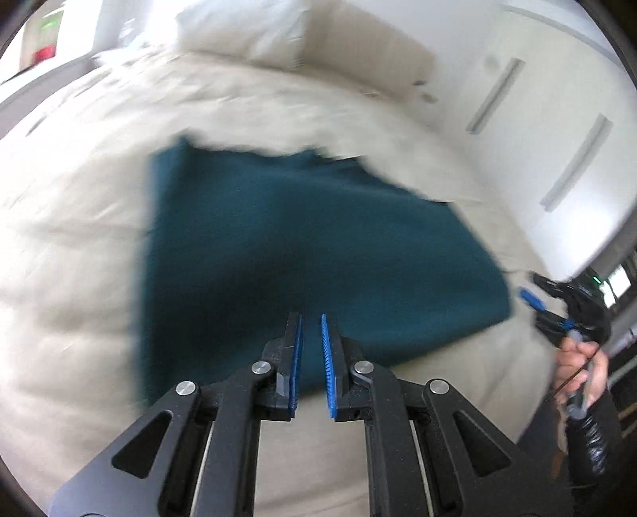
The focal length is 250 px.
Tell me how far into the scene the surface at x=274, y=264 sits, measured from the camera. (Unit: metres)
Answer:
0.193
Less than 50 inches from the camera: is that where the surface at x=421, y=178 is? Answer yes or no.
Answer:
yes
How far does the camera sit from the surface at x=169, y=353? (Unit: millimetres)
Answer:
123
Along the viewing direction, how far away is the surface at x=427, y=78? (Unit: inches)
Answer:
63.1
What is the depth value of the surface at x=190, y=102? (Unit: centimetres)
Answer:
34.7
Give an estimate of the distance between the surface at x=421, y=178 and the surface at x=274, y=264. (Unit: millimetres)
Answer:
542
